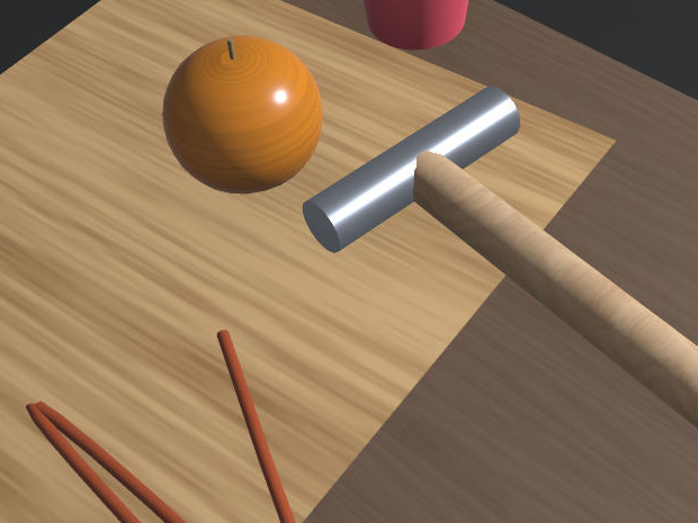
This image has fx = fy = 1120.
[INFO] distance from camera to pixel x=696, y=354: 42.4 centimeters
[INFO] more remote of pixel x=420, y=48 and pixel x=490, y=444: pixel x=420, y=48
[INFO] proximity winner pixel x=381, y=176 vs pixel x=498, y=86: pixel x=381, y=176
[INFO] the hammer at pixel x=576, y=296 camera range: 44.8 centimeters
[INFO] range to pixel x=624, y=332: 43.5 centimeters
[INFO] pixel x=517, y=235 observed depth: 46.8 centimeters
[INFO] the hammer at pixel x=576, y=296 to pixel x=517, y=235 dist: 3.8 centimeters
